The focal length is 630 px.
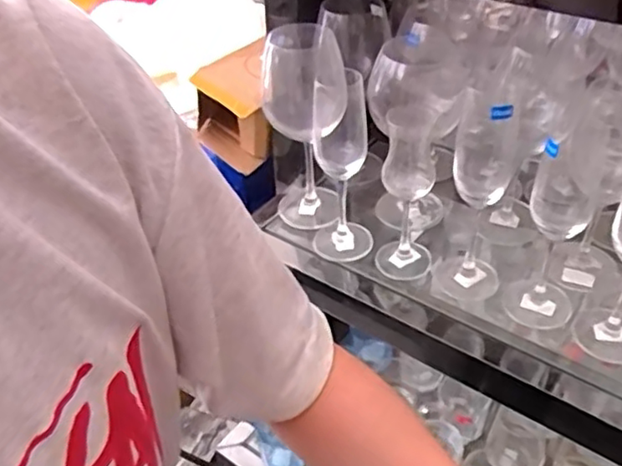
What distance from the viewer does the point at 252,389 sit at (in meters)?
0.391

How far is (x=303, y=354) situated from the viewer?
0.411m

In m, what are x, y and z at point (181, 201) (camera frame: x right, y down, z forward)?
(-0.064, -0.016, 0.313)

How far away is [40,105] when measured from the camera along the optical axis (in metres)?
0.253

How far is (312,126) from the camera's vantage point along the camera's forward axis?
0.686 metres

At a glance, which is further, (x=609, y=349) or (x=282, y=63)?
(x=282, y=63)

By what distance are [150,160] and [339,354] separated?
208mm

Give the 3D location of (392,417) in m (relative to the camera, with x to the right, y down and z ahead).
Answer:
(0.054, 0.122, 0.411)

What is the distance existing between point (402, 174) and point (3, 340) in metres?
0.458

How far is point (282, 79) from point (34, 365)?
0.532 metres

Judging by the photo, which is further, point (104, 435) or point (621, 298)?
point (621, 298)

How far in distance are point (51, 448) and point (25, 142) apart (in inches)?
4.68

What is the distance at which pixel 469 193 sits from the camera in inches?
23.44

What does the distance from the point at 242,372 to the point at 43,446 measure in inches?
6.06

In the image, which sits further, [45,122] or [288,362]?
[288,362]

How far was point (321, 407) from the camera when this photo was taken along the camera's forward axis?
1.369 feet

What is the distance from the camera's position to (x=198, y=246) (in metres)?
0.326

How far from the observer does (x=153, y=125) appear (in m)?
0.301

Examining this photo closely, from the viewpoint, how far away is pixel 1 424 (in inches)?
8.98

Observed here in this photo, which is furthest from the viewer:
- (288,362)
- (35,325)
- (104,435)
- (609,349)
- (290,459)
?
(290,459)

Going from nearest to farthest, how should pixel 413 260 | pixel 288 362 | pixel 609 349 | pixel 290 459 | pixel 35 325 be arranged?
pixel 35 325
pixel 288 362
pixel 609 349
pixel 413 260
pixel 290 459

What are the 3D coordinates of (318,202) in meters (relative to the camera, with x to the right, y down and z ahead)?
(0.010, -0.038, 0.781)

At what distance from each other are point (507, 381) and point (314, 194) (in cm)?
32.8
